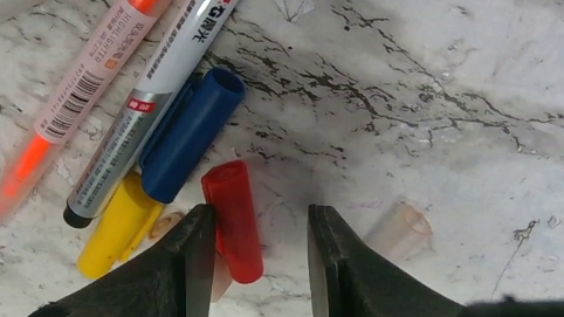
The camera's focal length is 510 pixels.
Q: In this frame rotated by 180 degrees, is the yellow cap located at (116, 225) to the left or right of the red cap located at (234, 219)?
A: Right.
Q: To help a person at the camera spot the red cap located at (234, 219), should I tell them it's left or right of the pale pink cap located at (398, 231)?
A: Left.
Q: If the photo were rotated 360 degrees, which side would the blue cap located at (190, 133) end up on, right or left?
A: Left.
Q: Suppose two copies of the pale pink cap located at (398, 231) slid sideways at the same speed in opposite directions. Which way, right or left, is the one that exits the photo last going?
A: Left.
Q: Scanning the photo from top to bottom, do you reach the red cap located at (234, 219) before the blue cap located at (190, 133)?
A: No.
